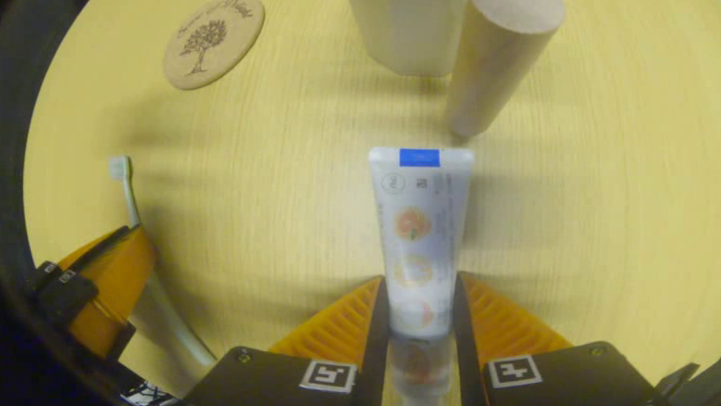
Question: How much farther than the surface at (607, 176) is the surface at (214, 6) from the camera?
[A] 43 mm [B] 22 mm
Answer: [A] 43 mm

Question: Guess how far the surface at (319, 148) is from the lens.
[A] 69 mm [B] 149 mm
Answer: [B] 149 mm

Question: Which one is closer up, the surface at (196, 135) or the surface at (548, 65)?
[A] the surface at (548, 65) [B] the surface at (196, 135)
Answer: [A] the surface at (548, 65)

